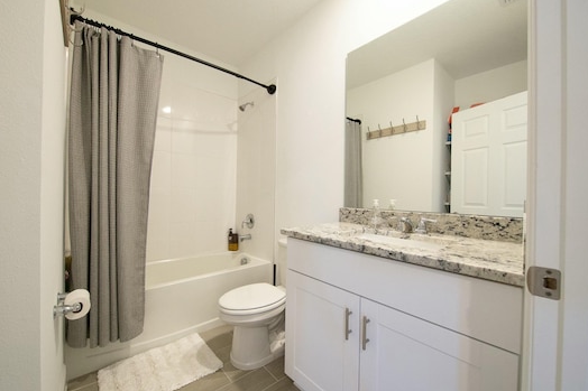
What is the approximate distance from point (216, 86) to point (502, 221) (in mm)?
2485

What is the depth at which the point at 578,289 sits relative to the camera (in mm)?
431

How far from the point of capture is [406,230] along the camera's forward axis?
48.0 inches

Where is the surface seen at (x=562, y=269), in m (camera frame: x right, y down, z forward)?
(0.48, 0.14, 0.44)

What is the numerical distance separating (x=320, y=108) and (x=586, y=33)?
1342mm

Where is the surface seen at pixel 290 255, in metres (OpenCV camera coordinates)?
(-0.03, 0.33, 1.18)

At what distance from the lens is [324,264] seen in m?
1.01

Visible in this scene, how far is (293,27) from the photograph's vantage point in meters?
1.88

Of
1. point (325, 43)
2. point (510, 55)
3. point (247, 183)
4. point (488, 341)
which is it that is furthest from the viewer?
point (247, 183)

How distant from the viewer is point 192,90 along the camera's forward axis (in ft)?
7.04

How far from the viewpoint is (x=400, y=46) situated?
1.37m

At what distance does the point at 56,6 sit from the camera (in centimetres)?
64

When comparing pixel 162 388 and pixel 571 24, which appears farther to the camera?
pixel 162 388

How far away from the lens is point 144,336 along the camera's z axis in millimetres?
1411

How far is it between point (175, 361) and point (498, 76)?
2306mm

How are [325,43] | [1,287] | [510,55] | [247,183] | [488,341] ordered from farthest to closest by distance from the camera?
[247,183], [325,43], [510,55], [488,341], [1,287]

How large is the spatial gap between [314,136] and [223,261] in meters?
1.59

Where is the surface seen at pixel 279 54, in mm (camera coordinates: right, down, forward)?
(-146, -1246, 1993)

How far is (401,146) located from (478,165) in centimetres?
39

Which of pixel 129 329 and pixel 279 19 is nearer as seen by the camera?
pixel 129 329

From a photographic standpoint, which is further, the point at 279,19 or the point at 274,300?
the point at 279,19

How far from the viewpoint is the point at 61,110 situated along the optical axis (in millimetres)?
919

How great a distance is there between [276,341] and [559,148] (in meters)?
1.63
